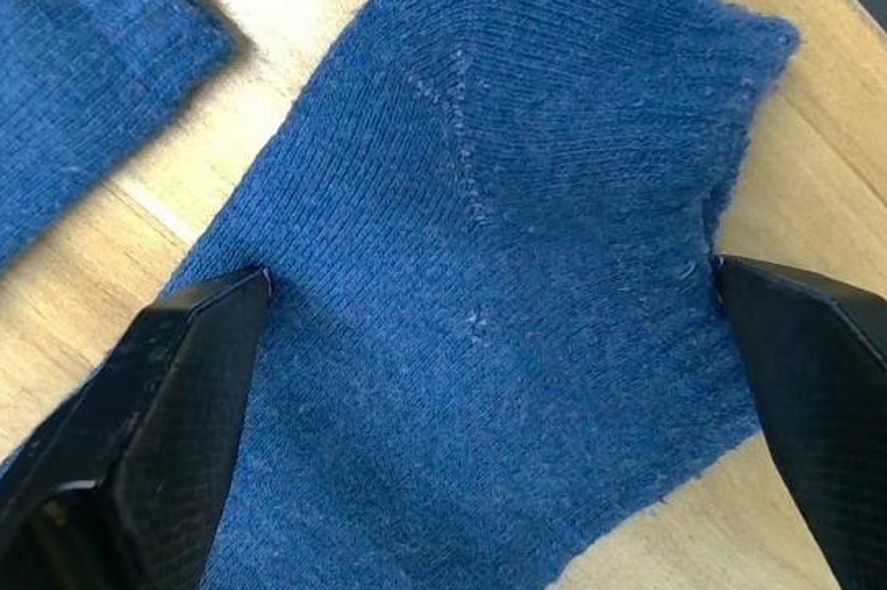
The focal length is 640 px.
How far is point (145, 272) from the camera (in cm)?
11.2
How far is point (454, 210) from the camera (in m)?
0.10
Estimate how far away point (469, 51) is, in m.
0.10
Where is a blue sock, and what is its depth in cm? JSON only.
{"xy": [482, 202], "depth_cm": 9.9}
